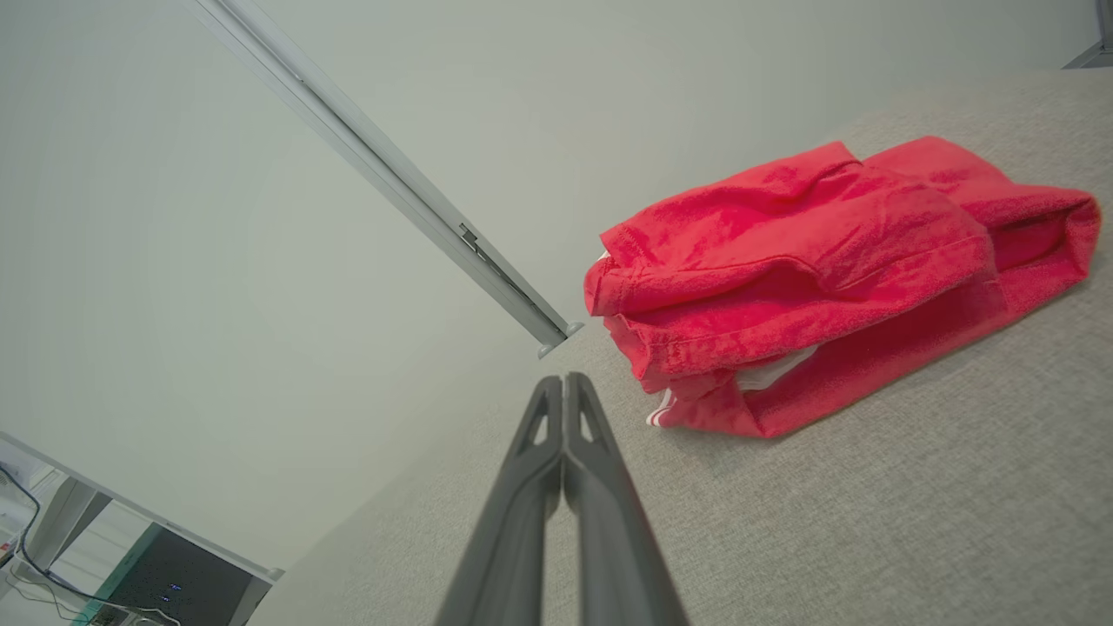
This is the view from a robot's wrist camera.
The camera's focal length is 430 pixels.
If you stood opposite the camera facing the lens, which side is the dark cabinet at x=183, y=582 on, right or left? -> right
The garment at x=826, y=269 lands on which side, right or left, if the image is flipped side-to-side? -> left
